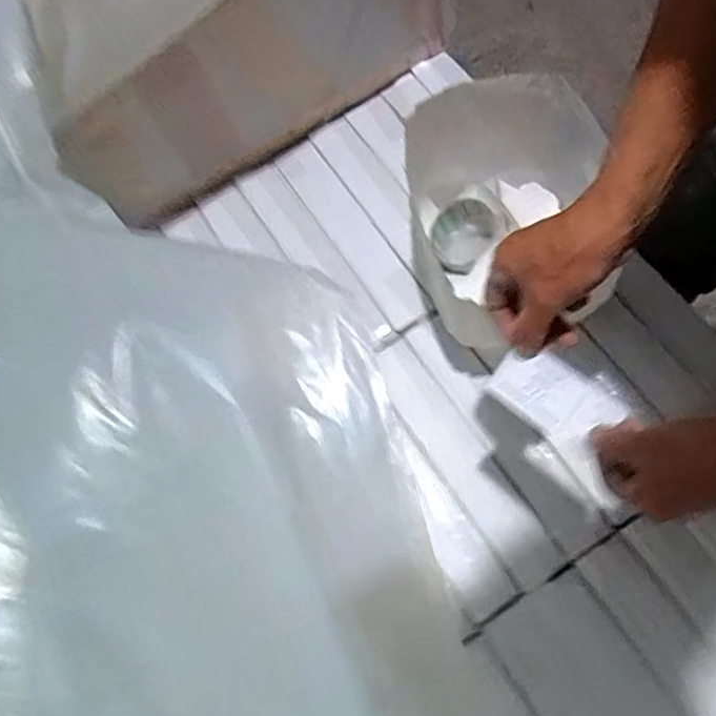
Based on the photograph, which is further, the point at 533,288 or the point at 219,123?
the point at 219,123

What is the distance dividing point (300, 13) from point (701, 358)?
1.988 feet

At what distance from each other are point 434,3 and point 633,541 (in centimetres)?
71.7

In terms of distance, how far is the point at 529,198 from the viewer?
0.735m

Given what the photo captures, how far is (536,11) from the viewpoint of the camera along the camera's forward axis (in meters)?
1.570

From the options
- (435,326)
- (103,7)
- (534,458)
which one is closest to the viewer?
(103,7)

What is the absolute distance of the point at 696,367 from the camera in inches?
26.18

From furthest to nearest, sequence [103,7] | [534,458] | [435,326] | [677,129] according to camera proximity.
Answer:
[435,326] > [534,458] > [103,7] > [677,129]

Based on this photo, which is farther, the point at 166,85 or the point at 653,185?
the point at 166,85

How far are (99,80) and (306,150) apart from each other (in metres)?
0.294

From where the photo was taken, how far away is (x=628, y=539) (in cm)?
61.4

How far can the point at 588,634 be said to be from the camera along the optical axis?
1.939ft

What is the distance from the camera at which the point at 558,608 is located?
1.981 feet

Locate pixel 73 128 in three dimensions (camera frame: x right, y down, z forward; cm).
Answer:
(-28.4, -23.1, 64.4)

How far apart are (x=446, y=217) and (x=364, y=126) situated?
0.223 metres

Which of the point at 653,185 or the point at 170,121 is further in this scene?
the point at 170,121

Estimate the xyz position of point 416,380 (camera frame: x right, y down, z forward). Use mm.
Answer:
(71, 26, 700)

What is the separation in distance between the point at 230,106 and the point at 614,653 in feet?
2.424

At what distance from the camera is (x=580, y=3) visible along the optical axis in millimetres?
1559

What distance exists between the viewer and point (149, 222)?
0.805 m

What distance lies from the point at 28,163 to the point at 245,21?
266mm

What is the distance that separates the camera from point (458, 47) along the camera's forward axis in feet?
5.113

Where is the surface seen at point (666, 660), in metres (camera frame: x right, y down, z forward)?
(0.311, 0.305, 0.577)
